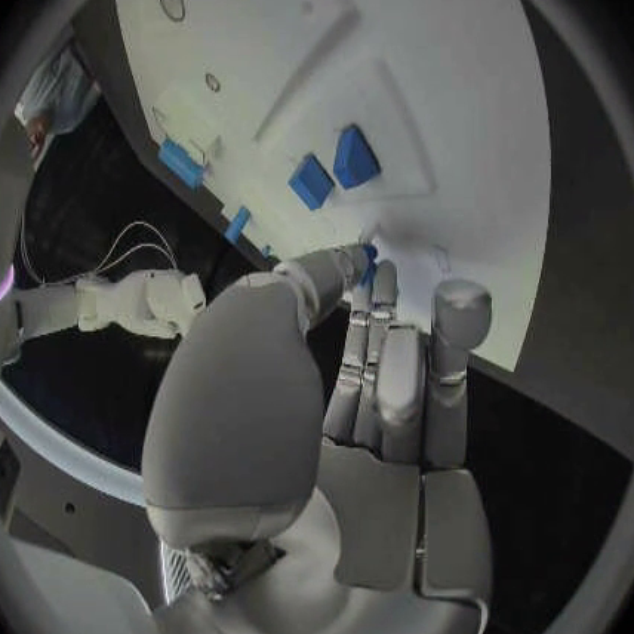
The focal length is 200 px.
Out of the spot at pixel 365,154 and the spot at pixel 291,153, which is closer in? the spot at pixel 365,154
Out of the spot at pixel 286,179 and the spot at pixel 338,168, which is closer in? the spot at pixel 338,168
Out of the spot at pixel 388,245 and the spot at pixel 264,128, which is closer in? the spot at pixel 264,128
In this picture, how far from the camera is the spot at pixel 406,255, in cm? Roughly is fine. 14 cm
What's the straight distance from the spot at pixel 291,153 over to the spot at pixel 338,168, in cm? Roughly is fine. 5 cm
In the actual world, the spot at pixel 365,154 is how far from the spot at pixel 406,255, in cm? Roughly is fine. 8 cm
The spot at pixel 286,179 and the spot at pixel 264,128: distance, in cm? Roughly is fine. 4 cm
